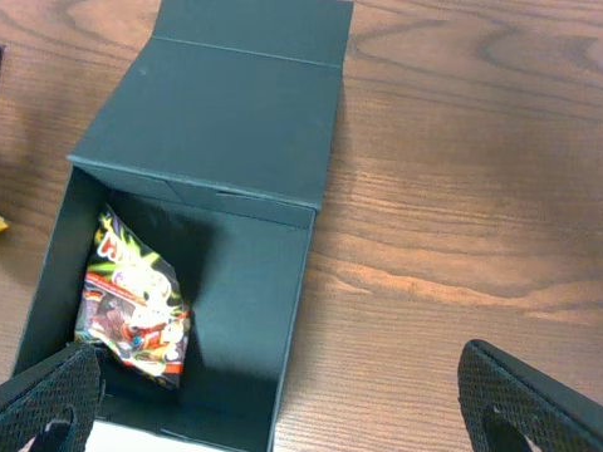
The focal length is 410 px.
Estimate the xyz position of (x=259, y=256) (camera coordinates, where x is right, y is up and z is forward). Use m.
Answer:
(-0.040, -0.028, 0.376)

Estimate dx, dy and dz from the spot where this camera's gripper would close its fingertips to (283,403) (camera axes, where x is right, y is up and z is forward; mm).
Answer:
(-10, -122, 263)

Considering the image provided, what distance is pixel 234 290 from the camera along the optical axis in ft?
1.215

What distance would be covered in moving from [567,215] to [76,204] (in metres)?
0.437

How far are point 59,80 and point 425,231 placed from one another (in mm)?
396

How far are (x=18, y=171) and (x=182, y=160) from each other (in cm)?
19.9

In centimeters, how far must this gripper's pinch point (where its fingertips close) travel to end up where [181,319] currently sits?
27.1

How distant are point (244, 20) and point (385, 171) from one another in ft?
0.706

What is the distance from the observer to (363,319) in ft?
1.223

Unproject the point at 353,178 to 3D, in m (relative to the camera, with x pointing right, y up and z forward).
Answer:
(0.049, 0.045, 0.395)

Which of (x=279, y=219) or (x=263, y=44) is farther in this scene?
(x=263, y=44)

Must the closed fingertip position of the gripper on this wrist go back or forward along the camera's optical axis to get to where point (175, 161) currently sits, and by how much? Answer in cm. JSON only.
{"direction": "forward", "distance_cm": 21.9}

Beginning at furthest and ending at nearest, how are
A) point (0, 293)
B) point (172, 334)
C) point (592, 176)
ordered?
point (592, 176) → point (0, 293) → point (172, 334)

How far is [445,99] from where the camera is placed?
0.413 meters

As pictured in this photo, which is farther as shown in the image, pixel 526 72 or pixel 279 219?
pixel 526 72

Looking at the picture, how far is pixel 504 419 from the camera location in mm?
78

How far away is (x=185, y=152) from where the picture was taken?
0.321 m

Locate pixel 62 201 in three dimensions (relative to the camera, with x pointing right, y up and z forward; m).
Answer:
(-0.184, 0.019, 0.299)

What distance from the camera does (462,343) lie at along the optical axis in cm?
37.3

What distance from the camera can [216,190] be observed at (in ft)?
1.015

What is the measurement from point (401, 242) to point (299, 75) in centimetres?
18.9

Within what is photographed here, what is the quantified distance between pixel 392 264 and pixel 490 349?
29.8cm

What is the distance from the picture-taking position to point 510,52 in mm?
425

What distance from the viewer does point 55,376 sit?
0.076m

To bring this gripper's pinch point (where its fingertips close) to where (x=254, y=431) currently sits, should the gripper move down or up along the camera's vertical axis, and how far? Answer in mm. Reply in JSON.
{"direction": "down", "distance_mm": 128}

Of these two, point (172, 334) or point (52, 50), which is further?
point (52, 50)

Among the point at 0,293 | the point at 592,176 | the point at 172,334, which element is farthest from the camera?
the point at 592,176
